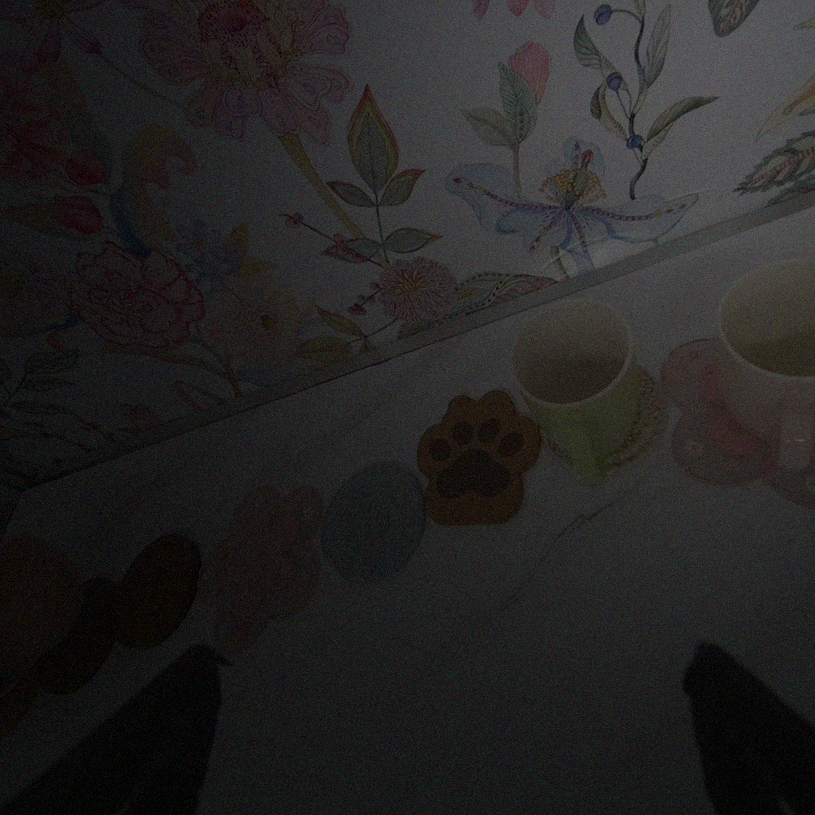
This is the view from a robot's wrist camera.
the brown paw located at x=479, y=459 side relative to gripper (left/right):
right
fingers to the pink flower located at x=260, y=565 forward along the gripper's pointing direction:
29.6 cm
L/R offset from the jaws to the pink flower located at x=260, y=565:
left: 18.3 cm
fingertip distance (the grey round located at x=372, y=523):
35.9 cm
